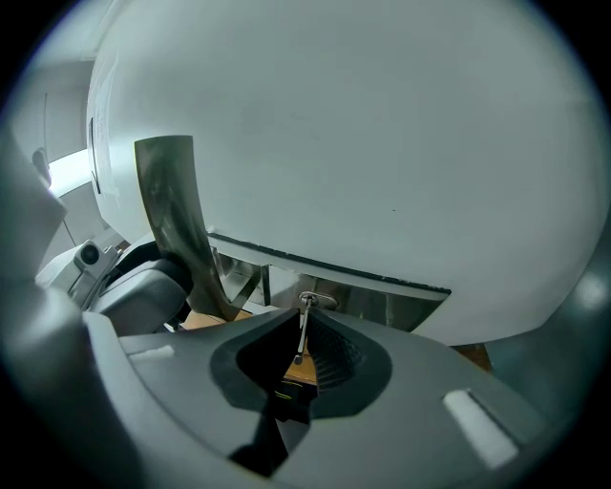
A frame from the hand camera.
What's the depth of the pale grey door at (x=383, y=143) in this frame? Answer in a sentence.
From the look of it, the pale grey door at (x=383, y=143) is 0.071 metres from the camera.
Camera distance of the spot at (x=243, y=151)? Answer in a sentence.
From where the picture was taken, the spot at (x=243, y=151) is about 0.092 metres away.
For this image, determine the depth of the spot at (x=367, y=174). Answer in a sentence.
Relative to the camera, the spot at (x=367, y=174) sits at a depth of 0.082 metres.
